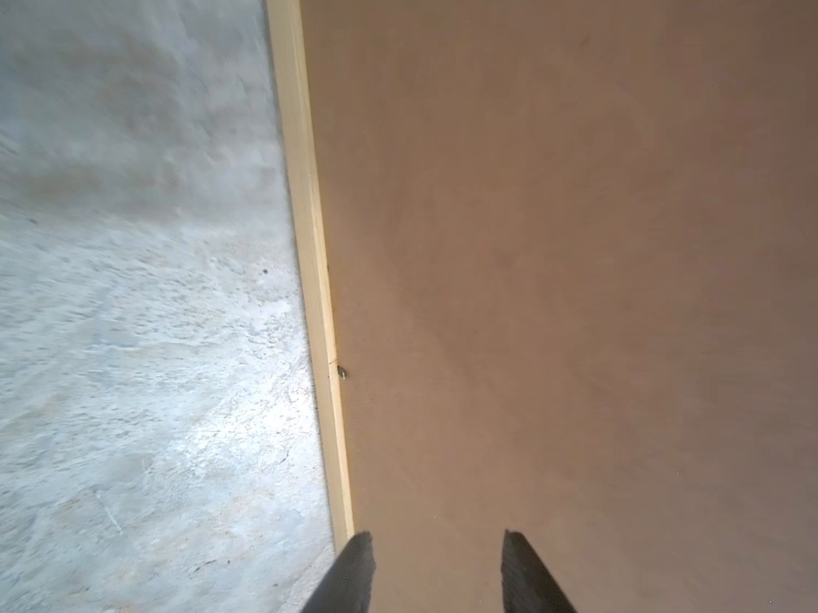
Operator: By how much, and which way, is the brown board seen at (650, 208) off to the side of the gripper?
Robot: Right 0.054 metres
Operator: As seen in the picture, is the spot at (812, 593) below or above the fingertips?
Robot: Below
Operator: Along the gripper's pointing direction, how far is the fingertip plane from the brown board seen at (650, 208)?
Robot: 0.034 metres
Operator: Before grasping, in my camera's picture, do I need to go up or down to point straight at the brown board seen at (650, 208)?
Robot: Up
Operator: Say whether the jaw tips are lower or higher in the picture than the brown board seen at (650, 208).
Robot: Lower
